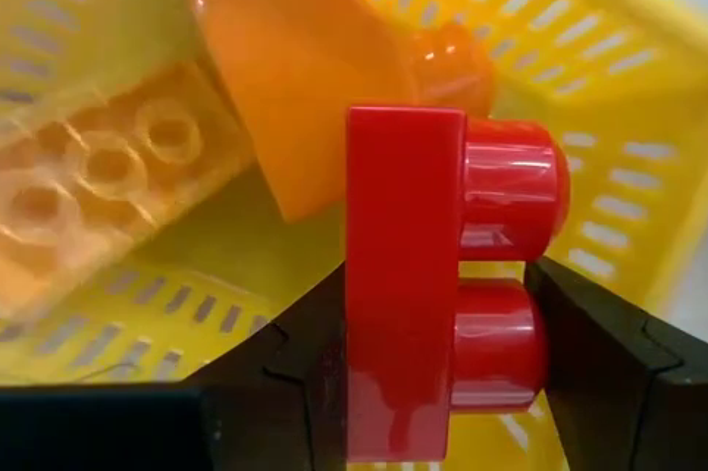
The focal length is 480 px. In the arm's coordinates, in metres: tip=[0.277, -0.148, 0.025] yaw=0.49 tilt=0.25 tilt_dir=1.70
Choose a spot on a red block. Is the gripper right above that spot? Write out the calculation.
Red block: at (439, 280)
Going straight down, the gripper lands at: (453, 285)
Error right in the image ≈ -0.007 m
Error up in the image ≈ 0.010 m
Image right, in the arm's axes = (cos(yaw), sin(yaw)) = (cos(0.49), sin(0.49)) = (0.882, 0.471)
Image up, in the arm's axes = (-sin(yaw), cos(yaw)) = (-0.471, 0.882)
Move = error right * image right + error up * image up = -0.007 * (0.882, 0.471) + 0.010 * (-0.471, 0.882) = (-0.011, 0.006) m
Goal = tip + move = (0.277, -0.148) + (-0.011, 0.006) = (0.266, -0.142) m
Distance to move = sqrt((-0.011)^2 + 0.006^2) = 0.013 m
Lined up (within 0.02 m)? 0.013 < 0.02, so yes
